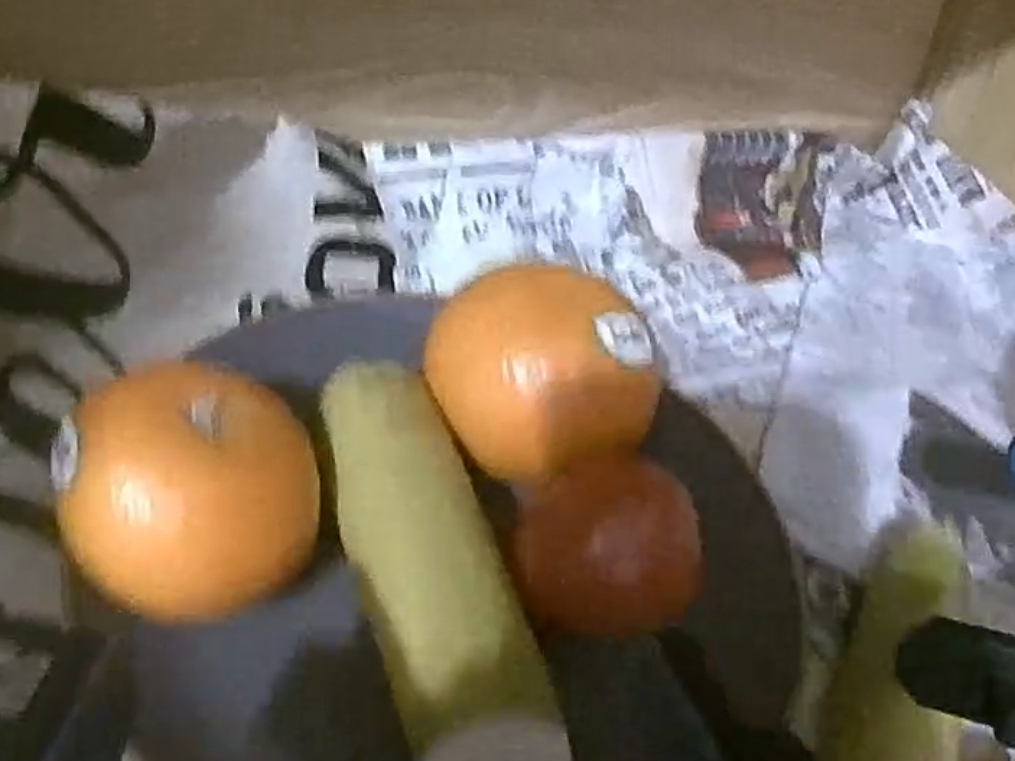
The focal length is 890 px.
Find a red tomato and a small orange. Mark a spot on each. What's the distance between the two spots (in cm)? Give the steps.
Red tomato: pixel (604, 539), depth ≈ 20.1 cm
Small orange: pixel (186, 480), depth ≈ 18.5 cm
Offset across the image ≈ 9.4 cm
Depth offset = 20.1 - 18.5 = 1.6 cm
Straight-line distance = √(offset across the image² + depth offset²) = √(9.4² + 1.6²) = 9.5 cm
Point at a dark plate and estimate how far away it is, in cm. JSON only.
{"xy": [267, 721], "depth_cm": 19.5}
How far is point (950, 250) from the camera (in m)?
0.410
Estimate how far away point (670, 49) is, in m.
0.360
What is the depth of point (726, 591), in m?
0.228
